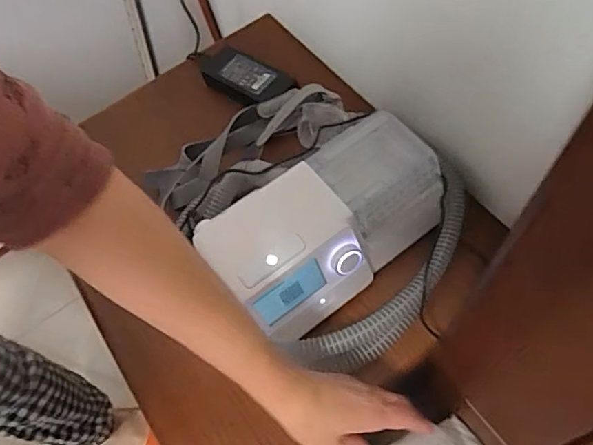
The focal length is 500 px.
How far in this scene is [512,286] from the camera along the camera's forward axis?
0.35 metres

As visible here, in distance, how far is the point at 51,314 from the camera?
49.31 inches

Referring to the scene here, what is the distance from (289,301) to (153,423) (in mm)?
205

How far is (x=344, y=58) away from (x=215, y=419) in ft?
2.04

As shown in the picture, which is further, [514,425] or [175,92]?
[175,92]

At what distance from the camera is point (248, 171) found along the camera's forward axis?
21.23 inches

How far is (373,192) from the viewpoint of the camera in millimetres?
496

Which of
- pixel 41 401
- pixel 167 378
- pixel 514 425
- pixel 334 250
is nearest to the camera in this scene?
pixel 514 425

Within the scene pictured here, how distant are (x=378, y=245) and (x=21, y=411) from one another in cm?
52.1

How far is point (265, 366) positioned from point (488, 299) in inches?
6.97

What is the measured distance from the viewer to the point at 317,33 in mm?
871

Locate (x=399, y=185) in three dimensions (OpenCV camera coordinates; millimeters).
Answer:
(105, -37, 504)

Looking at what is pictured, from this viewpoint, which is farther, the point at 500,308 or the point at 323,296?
the point at 323,296

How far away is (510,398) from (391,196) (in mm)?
214

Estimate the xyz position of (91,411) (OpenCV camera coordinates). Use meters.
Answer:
(-0.336, 0.312, 0.853)

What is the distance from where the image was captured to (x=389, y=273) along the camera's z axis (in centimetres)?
57.7

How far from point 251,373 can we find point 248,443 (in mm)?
177

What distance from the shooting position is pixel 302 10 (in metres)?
0.85

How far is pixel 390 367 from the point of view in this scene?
0.53m

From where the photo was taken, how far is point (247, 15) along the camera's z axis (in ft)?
3.09

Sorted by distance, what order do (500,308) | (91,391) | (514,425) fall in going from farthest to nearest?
(91,391)
(514,425)
(500,308)

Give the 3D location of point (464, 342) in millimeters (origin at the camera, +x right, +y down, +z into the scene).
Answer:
(141, 101, 415)

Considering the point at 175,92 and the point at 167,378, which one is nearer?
the point at 167,378
